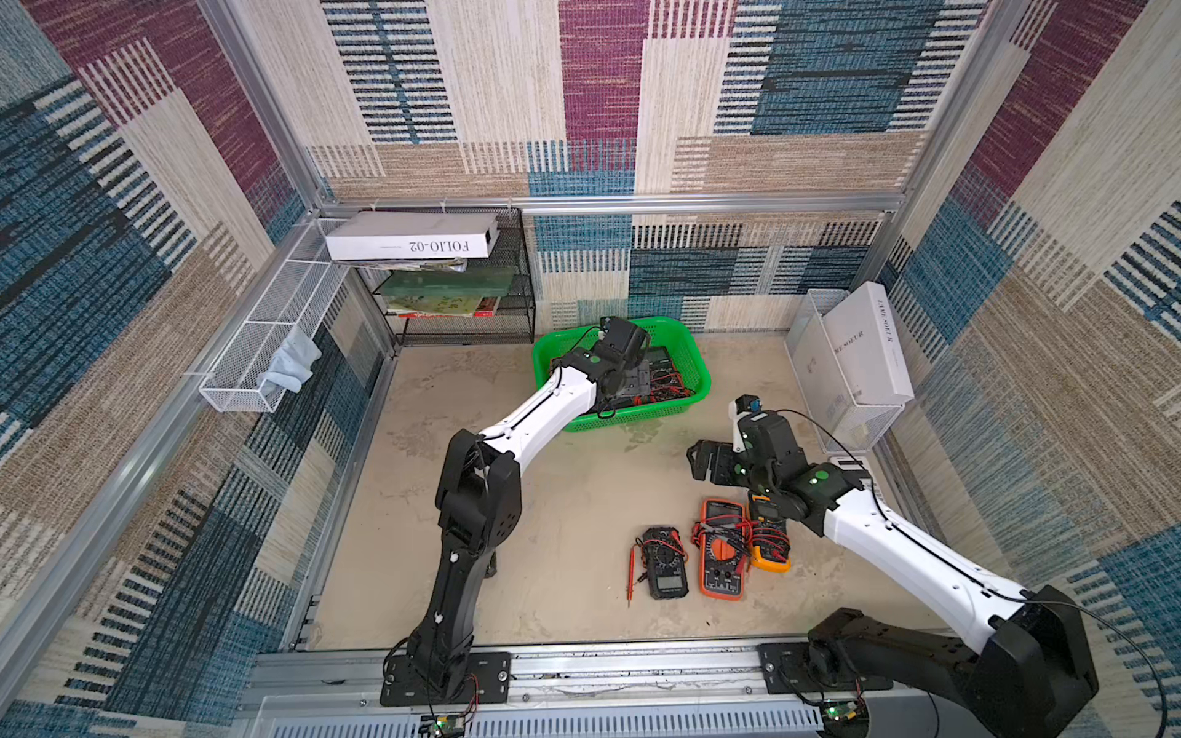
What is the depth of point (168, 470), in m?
0.624
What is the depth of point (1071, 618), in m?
0.410
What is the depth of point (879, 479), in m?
0.969
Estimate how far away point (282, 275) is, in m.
0.802
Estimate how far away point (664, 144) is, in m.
0.883
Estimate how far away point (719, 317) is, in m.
1.242
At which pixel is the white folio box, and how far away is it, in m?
(358, 232), 0.849 m
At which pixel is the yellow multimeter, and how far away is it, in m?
(770, 542), 0.842 m
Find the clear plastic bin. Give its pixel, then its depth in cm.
(843, 424), 95.0 cm
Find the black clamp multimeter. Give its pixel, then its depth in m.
(664, 547), 0.839 m
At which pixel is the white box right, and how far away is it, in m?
(863, 327), 0.962 m
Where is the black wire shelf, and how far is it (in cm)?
(437, 277), 101.5 cm
